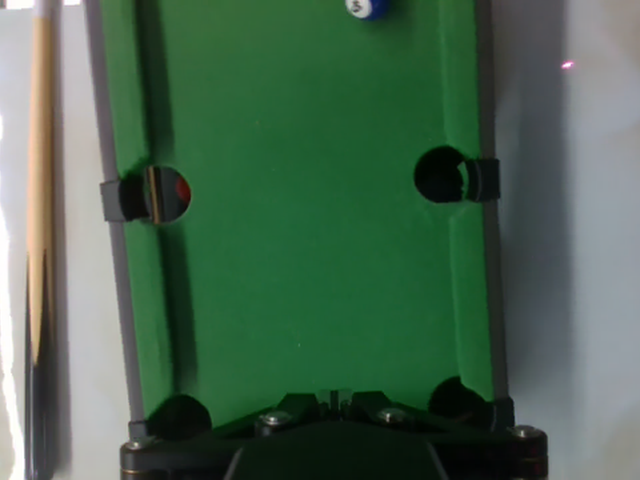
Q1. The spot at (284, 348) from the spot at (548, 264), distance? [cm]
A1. 19.5 centimetres

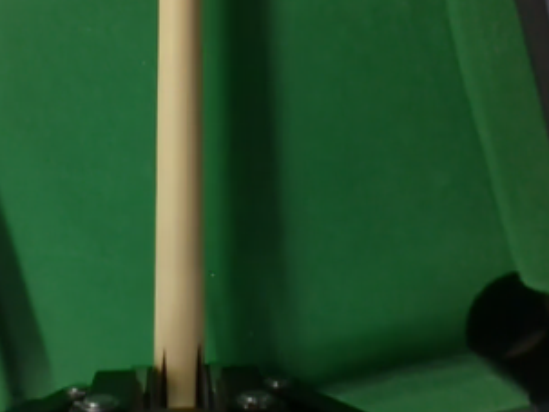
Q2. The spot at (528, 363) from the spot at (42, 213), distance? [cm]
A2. 17.4 centimetres

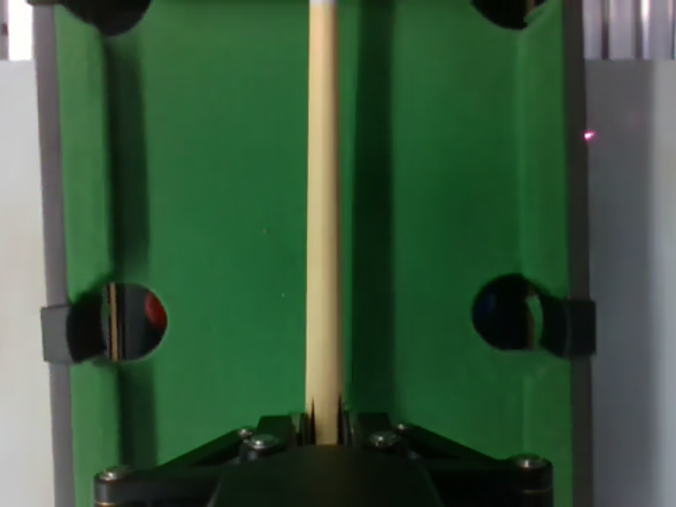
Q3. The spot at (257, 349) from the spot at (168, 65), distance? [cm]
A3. 13.2 centimetres

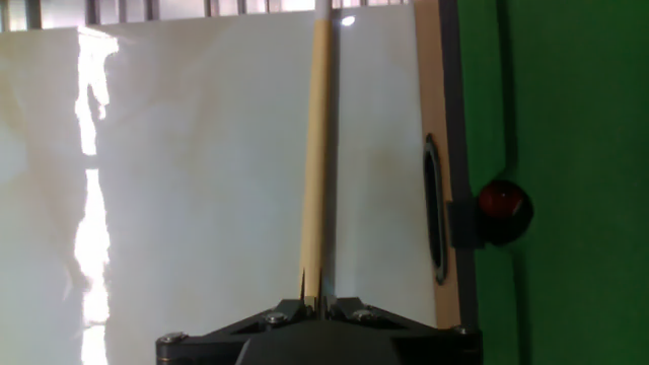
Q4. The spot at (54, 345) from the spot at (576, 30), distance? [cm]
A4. 37.3 centimetres

